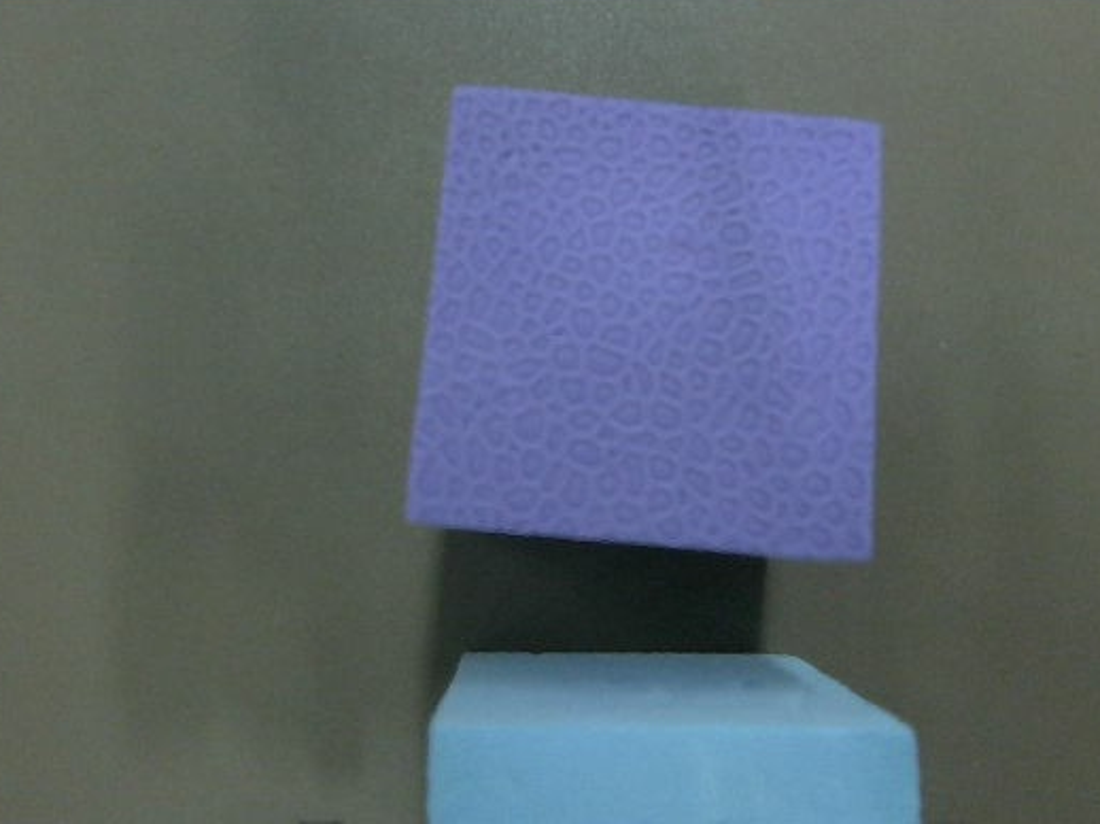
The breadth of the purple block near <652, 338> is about 6.1 centimetres.
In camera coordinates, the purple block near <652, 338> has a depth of 13.1 centimetres.
